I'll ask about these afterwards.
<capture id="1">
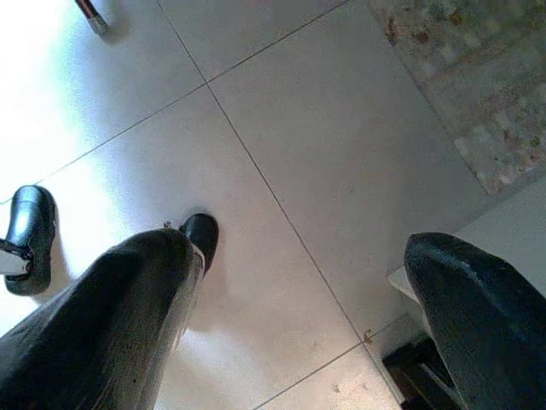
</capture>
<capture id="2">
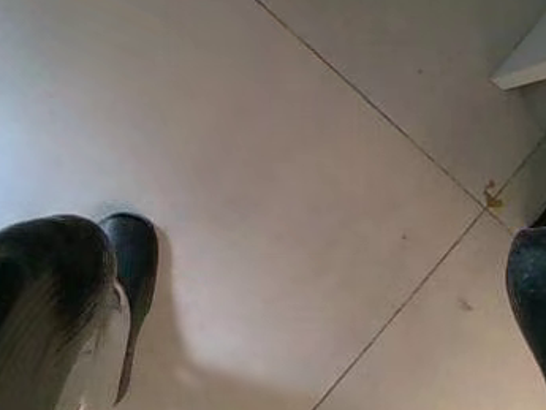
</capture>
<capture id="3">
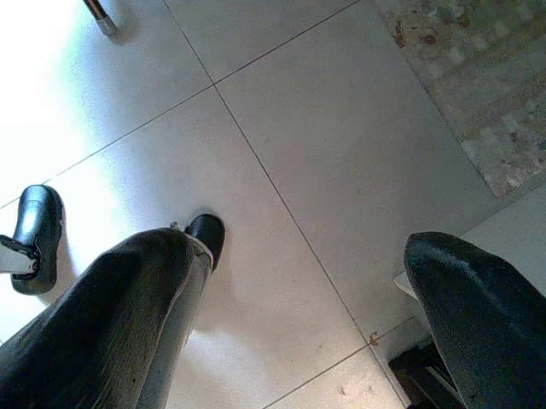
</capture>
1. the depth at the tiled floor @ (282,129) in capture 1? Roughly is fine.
64 cm
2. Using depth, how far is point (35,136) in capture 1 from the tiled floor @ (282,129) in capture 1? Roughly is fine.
45 cm
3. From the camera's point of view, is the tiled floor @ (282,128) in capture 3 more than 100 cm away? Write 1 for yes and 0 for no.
0
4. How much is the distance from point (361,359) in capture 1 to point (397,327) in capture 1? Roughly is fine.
10 cm
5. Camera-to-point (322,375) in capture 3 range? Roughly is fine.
66 cm
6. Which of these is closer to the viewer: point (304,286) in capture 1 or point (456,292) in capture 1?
point (456,292) in capture 1
